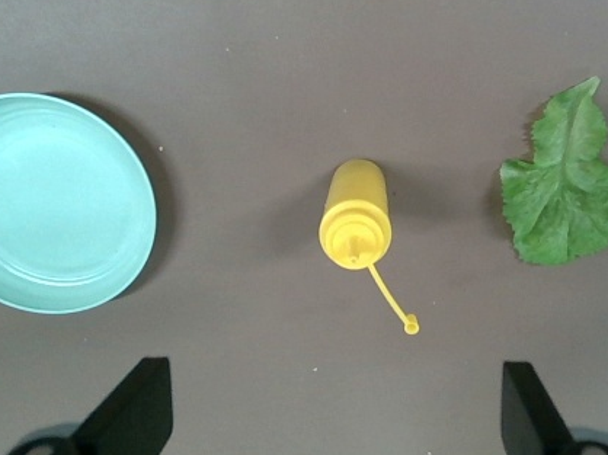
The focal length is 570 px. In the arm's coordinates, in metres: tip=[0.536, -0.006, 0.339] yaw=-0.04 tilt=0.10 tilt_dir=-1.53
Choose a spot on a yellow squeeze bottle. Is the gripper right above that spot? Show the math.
Yellow squeeze bottle: pixel (354, 224)
Spot straight below the gripper: (359, 155)
Gap right in the image ≈ -0.001 m
Gap up in the image ≈ -0.017 m
Image right, in the arm's axes = (cos(yaw), sin(yaw)) = (cos(-0.04), sin(-0.04)) = (0.999, -0.040)
Image up, in the arm's axes = (-sin(yaw), cos(yaw)) = (0.040, 0.999)
Move = gap right × image right + gap up × image up = -0.001 × (0.999, -0.040) + (-0.017) × (0.040, 0.999) = (-0.002, -0.017) m
Goal = tip + move = (0.536, -0.006) + (-0.002, -0.017) = (0.534, -0.023) m
Length of the move = √((-0.002)² + (-0.017)²) = 0.017 m
Lined up (within 0.02 m)? 0.017 < 0.02, so yes
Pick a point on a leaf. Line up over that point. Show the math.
Leaf: pixel (568, 204)
Spot straight below the gripper: (359, 155)
Gap right in the image ≈ 0.184 m
Gap up in the image ≈ -0.046 m
Image right, in the arm's axes = (cos(yaw), sin(yaw)) = (cos(-0.04), sin(-0.04)) = (0.999, -0.040)
Image up, in the arm's axes = (-sin(yaw), cos(yaw)) = (0.040, 0.999)
Move = gap right × image right + gap up × image up = 0.184 × (0.999, -0.040) + (-0.046) × (0.040, 0.999) = (0.182, -0.053) m
Goal = tip + move = (0.536, -0.006) + (0.182, -0.053) = (0.718, -0.059) m
Length of the move = √(0.182² + (-0.053)²) = 0.190 m
Lined up before moving (within 0.02 m)? 0.190 ≥ 0.02, so no
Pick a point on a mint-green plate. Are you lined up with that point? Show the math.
Mint-green plate: pixel (37, 199)
Spot straight below the gripper: (359, 155)
Gap right in the image ≈ -0.287 m
Gap up in the image ≈ -0.036 m
Image right, in the arm's axes = (cos(yaw), sin(yaw)) = (cos(-0.04), sin(-0.04)) = (0.999, -0.040)
Image up, in the arm's axes = (-sin(yaw), cos(yaw)) = (0.040, 0.999)
Move = gap right × image right + gap up × image up = -0.287 × (0.999, -0.040) + (-0.036) × (0.040, 0.999) = (-0.288, -0.024) m
Goal = tip + move = (0.536, -0.006) + (-0.288, -0.024) = (0.248, -0.030) m
Length of the move = √((-0.288)² + (-0.024)²) = 0.289 m
Lined up (within 0.02 m)? 0.289 ≥ 0.02, so no
